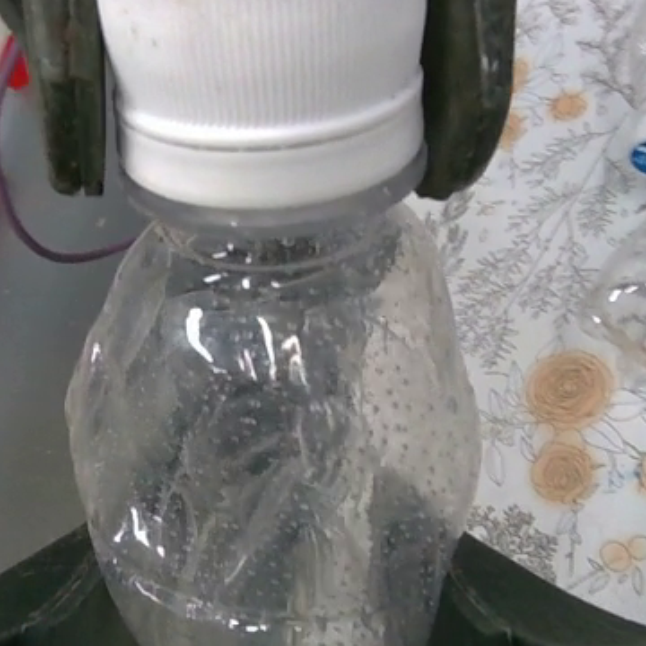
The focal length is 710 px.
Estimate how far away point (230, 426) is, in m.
0.077
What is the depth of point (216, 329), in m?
0.075
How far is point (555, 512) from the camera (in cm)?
31.1
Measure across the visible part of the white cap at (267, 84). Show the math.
Actual span ≈ 3.0 cm
Opposite edges: (117, 84), (420, 84)
Apparent span = 420 - 117 = 303 px
